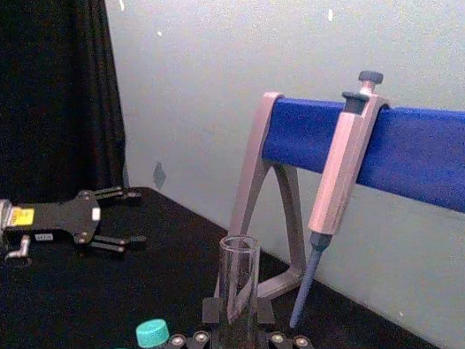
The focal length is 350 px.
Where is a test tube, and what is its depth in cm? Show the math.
Pixel: (239, 255)
Opposite edges: (221, 306), (256, 307)
Size in the image = sqrt((256 - 221)^2 + (307 - 306)^2) = 35 px
True size: about 1.4 cm
Depth = focal length * true size / size in the image = 350 * 1.4 / 35 = 14.0 cm
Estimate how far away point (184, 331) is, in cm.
41.8
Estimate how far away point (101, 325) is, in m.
0.426
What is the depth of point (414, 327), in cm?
41.8
